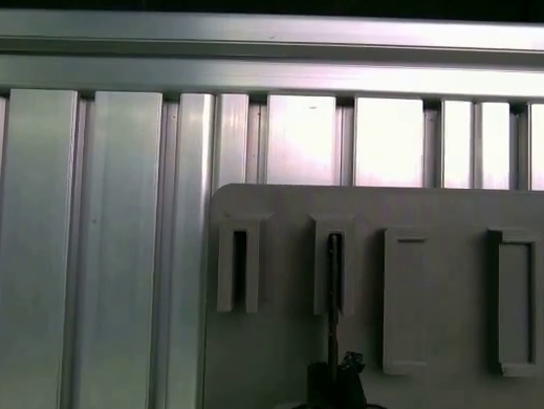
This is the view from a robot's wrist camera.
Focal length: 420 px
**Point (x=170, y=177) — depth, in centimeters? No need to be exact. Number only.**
19

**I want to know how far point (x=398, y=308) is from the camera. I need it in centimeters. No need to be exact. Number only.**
17

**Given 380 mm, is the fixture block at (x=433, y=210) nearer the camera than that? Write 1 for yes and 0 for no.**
1

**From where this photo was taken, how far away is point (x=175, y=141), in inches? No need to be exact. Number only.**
7

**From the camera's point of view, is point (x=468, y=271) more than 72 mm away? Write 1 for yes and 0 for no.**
1

